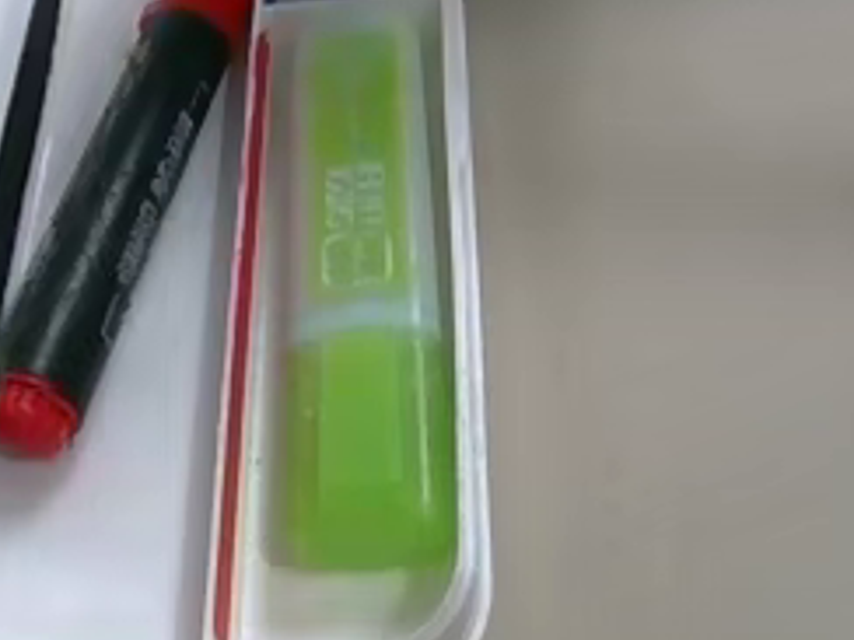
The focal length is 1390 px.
- What width must the gripper clear to close on the green highlighter? Give it in centimetres. Tell me briefly.
- 2.3 cm wide.
- Depth of the green highlighter from the viewer? Give it in centimetres. Tell me briefly.
- The camera is 20.3 cm from the green highlighter.
